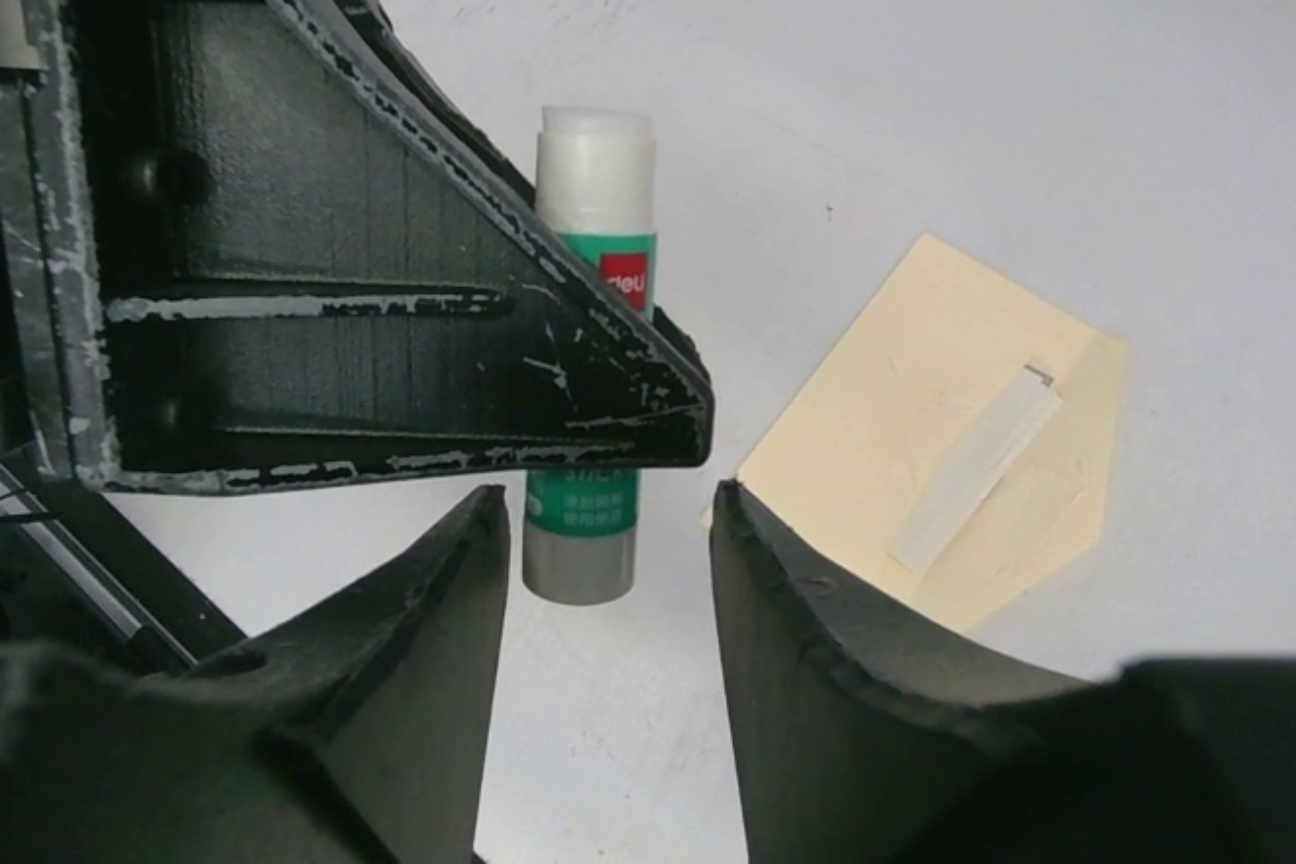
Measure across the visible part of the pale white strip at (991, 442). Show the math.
True span: about 13.3 cm
Endpoints: (897, 559), (1047, 375)
Span in the image = sqrt((1047 - 897)^2 + (559 - 375)^2) = 237 px
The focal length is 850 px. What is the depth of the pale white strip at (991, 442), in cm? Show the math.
Depth = focal length * true span / span in the image = 850 * 13.3 / 237 = 47.7 cm
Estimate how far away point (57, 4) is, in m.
0.09
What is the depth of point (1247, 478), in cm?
43.2
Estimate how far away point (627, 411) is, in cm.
12.4
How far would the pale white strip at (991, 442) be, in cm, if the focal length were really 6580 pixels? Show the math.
Depth = focal length * true span / span in the image = 6580 * 13.3 / 237 = 369.3 cm
